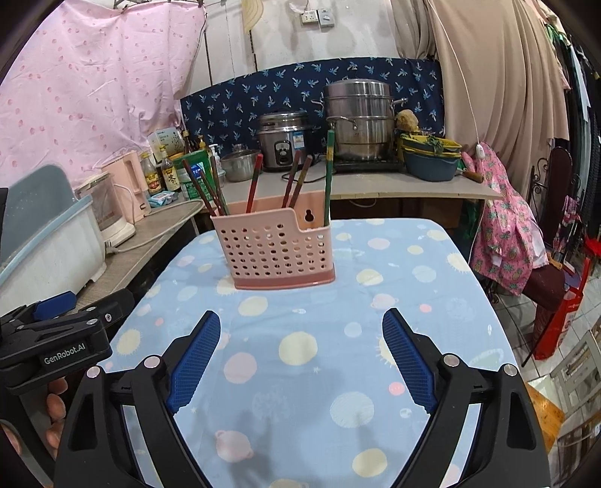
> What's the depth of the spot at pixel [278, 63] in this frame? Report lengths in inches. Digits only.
38.4
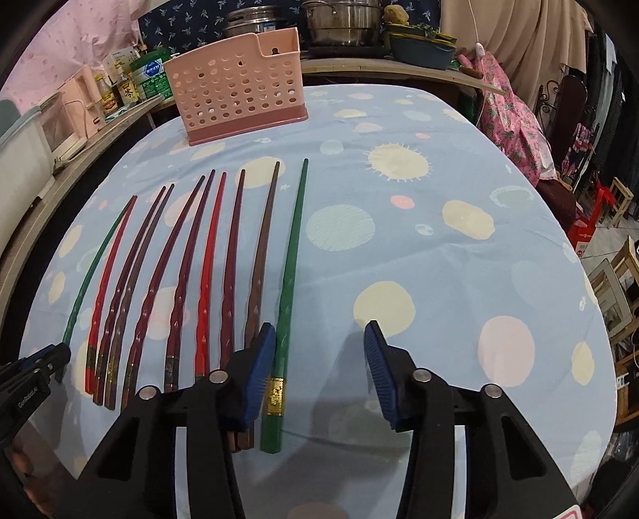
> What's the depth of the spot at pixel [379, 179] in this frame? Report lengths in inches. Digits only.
8.2
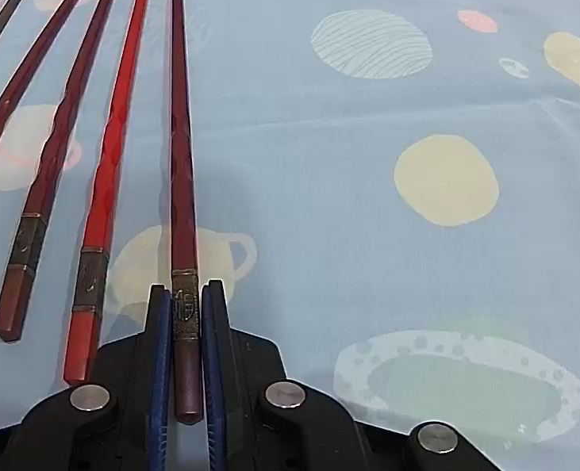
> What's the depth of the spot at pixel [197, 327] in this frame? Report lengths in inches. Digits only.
4.9
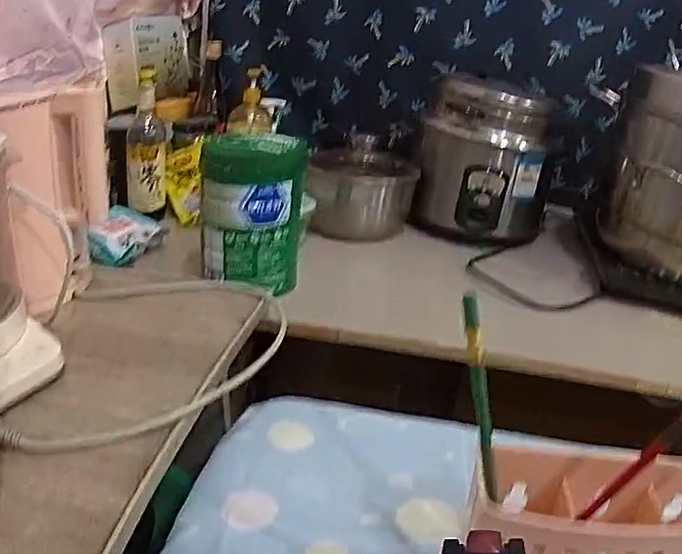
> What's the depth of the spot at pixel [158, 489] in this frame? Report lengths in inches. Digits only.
19.5
